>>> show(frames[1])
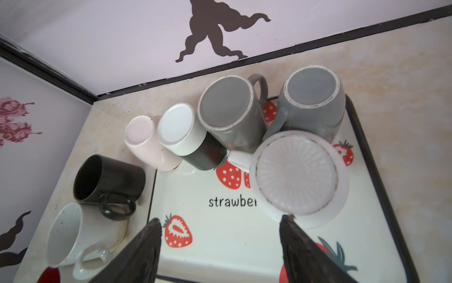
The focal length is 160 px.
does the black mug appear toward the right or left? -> left
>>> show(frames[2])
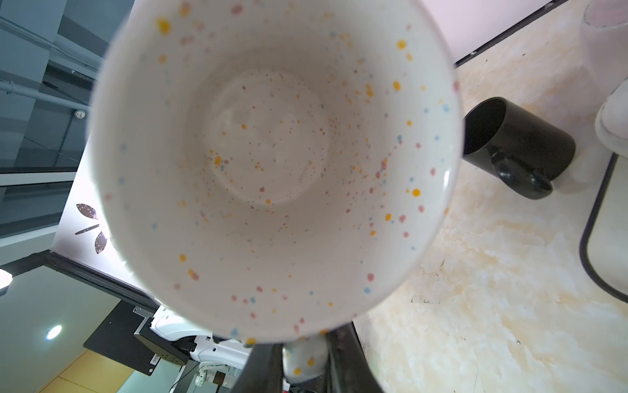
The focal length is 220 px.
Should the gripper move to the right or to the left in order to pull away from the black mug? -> left
